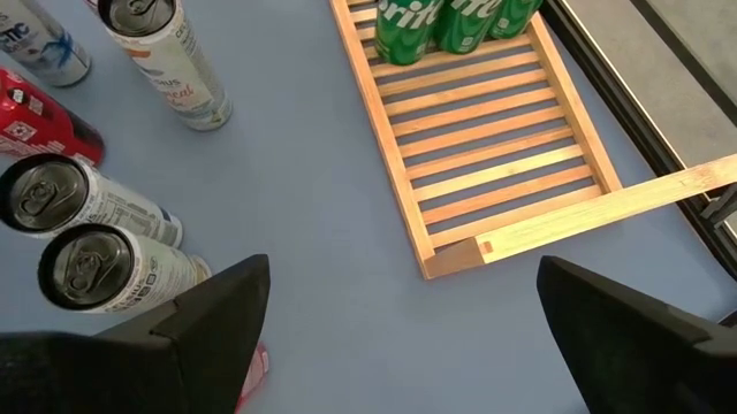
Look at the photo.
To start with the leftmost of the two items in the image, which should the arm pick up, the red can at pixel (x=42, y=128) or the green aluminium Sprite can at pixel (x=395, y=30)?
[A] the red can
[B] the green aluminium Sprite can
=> [A]
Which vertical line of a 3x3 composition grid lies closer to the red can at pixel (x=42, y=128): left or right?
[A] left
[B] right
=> [A]
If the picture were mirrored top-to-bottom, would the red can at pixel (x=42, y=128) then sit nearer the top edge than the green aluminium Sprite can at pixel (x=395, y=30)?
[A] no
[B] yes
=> [B]
